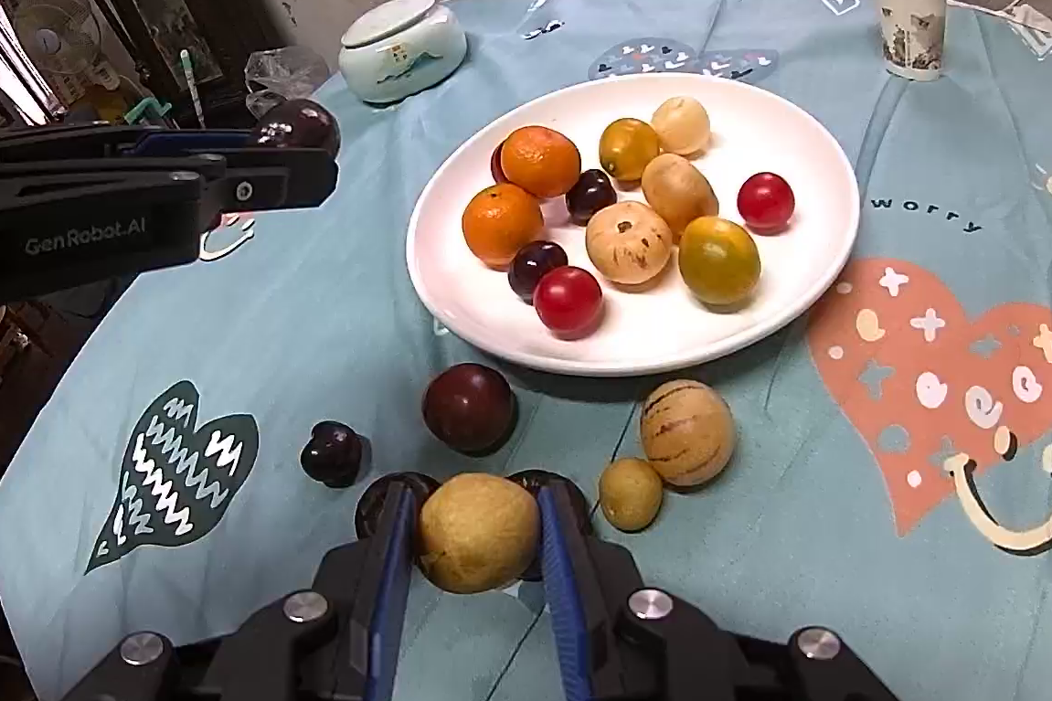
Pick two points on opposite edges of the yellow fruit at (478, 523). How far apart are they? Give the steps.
Actual span ≈ 2.5 cm
Opposite edges: (478, 472), (478, 593)
Span in the image = 593 - 472 = 121 px
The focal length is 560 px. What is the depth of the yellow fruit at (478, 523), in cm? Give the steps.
Depth = focal length × actual span / span in the image = 560 × 2.5 / 121 = 11.6 cm
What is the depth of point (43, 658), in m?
0.255
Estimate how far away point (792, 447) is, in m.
0.205
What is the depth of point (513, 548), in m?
0.108
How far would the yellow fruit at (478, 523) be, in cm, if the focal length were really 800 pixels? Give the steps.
Depth = focal length × actual span / span in the image = 800 × 2.5 / 121 = 16.5 cm
